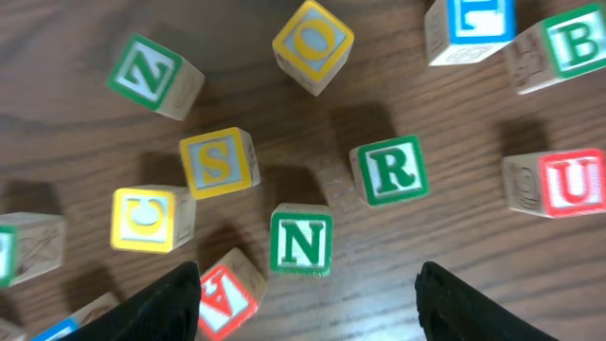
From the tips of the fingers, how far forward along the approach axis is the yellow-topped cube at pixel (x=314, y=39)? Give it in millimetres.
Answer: 87
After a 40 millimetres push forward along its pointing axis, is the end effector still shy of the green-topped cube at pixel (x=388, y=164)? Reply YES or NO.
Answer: YES
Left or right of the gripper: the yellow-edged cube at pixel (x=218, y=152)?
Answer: left
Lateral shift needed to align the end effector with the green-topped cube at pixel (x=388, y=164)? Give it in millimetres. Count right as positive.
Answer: +40
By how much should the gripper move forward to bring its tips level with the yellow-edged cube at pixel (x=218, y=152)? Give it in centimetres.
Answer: 6.5
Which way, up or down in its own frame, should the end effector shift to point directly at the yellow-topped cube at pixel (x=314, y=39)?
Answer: up
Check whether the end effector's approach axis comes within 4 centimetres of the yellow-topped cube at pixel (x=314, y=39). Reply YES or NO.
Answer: NO
